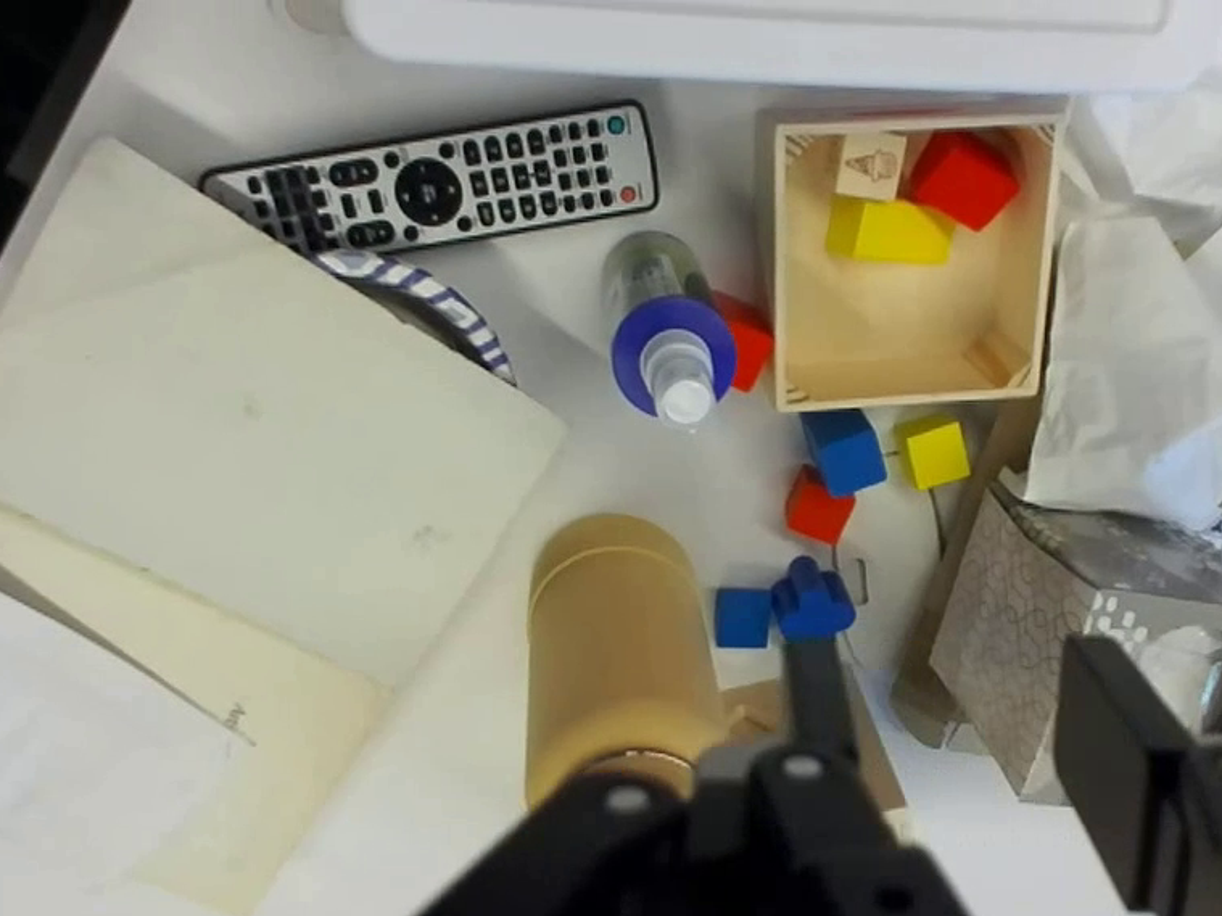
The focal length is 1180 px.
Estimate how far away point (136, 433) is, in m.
0.557
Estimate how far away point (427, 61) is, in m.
0.447
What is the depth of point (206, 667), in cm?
64.1
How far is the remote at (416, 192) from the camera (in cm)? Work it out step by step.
Real size ≈ 18.8 cm
Endpoints: (248, 220), (655, 153)
Apparent size = √((655 − 248)² + (220 − 153)²) = 412 px
Distance from the camera = focal length × real size ÷ apparent size = 1180 × 18.8 ÷ 412 = 53.8 cm
